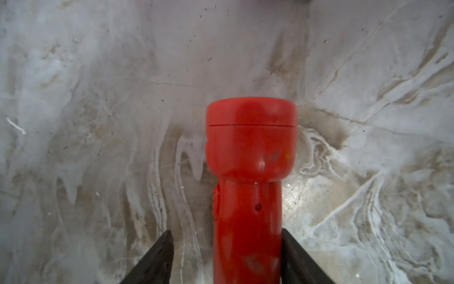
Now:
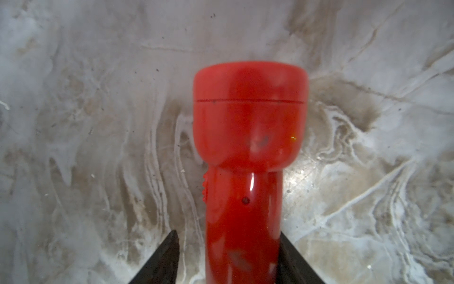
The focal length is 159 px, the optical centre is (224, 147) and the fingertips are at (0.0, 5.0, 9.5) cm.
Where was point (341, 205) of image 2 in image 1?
[325, 215]
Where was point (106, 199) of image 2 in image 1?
[109, 216]
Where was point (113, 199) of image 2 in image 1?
[115, 216]
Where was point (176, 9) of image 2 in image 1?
[180, 54]
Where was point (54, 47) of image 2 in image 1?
[74, 82]
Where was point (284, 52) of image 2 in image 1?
[267, 86]
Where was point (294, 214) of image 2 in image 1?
[284, 225]
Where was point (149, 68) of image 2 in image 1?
[156, 99]
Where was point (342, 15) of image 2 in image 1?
[310, 60]
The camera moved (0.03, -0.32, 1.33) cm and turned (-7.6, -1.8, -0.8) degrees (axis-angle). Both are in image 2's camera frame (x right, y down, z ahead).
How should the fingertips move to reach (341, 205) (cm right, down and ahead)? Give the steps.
In image 1: (325, 215)
Lens distortion: small
Without the rotation = (325, 215) rotated by (7.6, 1.8, 0.8) degrees = (326, 194)
Parallax in x = 326 - 341 = -15 px
Pixels from centre = 326 - 224 = 102 px
Depth = (focal length * move right - pixels from centre * move ahead) / parallax = (159 * 0.03 - 102 * 1.33) / (-15) = (4.77 - 135.66) / (-15) = -130.89 / (-15) = 8.7 cm
Right of the camera ≈ 6.4 cm
Down from the camera ≈ 3.0 cm
Offset = (right, down, depth) - fingertips = (6.4, 3.0, 8.7) - (0.0, 5.0, 9.5) = (6.4, -2.0, -0.8) cm
Between the fingers? no
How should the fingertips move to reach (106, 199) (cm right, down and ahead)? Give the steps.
In image 1: (109, 216)
Lens distortion: small, but non-square pixels can throw off triangulation
Depth ≈ 10.8 cm
Right of the camera ≈ -8.0 cm
Down from the camera ≈ 3.2 cm
Offset = (right, down, depth) - fingertips = (-8.0, 3.2, 10.8) - (0.0, 5.0, 9.5) = (-8.0, -1.8, 1.3) cm
Between the fingers? no
